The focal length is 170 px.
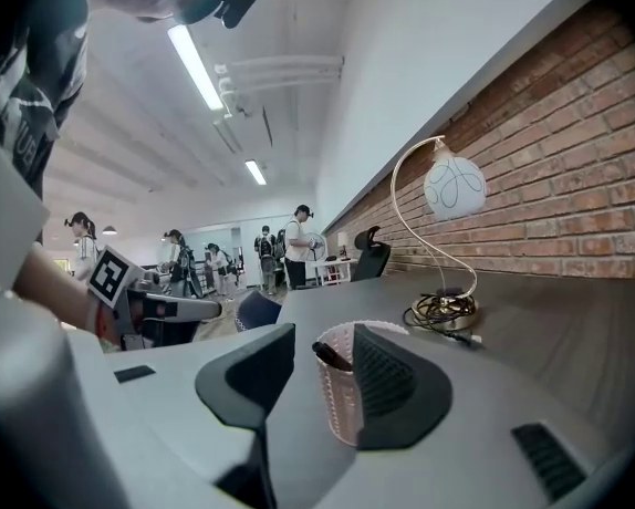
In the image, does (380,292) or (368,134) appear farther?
(368,134)

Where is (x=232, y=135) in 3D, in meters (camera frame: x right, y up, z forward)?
(-1.353, 1.843, 2.113)

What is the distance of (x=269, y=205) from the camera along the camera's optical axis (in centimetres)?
502.4

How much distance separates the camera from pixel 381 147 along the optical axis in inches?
37.54

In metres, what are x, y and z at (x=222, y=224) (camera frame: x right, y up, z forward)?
(-3.055, 0.949, 4.951)

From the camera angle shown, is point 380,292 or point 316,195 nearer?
point 380,292

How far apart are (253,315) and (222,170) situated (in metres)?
5.208

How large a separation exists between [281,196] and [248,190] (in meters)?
1.114

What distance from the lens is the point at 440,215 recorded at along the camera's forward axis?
0.978 ft

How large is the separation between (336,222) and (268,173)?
2740 mm

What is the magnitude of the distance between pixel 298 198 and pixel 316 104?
10.458 ft

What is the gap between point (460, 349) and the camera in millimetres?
198

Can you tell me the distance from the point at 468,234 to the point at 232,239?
18.584 feet

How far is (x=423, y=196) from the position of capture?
2.773 ft

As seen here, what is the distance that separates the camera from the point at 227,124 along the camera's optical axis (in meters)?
1.835

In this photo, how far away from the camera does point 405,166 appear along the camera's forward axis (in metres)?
0.933

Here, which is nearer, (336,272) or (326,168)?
(336,272)

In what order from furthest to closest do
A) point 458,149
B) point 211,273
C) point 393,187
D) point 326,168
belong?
point 211,273, point 326,168, point 458,149, point 393,187

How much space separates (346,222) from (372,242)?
1543 mm

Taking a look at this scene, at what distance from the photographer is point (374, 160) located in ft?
3.541

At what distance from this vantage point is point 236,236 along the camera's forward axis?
5092mm

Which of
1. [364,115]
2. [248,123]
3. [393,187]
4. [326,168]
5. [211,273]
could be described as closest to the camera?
[393,187]

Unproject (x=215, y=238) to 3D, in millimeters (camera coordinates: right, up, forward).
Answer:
(-3381, 495, 5045)
